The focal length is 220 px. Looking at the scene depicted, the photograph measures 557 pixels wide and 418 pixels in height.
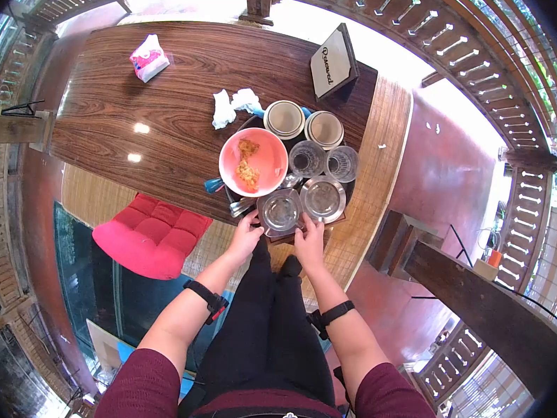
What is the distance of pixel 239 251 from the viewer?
0.419m

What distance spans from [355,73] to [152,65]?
1.747 feet

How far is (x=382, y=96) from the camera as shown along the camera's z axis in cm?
89.7

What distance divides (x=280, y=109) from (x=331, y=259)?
77.2cm

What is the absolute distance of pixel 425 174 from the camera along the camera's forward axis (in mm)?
982

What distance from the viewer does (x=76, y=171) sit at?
85.3cm

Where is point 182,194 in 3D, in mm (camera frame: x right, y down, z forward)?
(-266, -39, 560)

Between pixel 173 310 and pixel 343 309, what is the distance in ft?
0.993

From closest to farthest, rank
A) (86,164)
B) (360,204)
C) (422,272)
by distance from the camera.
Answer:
1. (86,164)
2. (422,272)
3. (360,204)

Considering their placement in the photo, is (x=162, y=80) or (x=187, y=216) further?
(x=187, y=216)

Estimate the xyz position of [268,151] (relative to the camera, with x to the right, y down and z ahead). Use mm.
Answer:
(-24, -137, 504)

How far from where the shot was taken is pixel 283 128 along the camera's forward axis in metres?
0.520

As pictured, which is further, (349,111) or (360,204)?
(360,204)

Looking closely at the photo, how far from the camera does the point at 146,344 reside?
0.738 ft

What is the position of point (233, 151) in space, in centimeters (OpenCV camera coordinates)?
(-10.5, -13.6, 48.9)

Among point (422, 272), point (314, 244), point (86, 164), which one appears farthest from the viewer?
point (422, 272)

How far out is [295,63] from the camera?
1.675 ft

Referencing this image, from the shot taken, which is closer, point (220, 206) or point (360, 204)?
point (220, 206)

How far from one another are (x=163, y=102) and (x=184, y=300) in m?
0.532

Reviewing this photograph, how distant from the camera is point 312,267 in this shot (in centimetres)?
42.7

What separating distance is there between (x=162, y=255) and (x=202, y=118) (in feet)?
1.573

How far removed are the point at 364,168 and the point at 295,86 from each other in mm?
587

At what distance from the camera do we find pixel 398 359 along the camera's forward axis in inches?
50.63
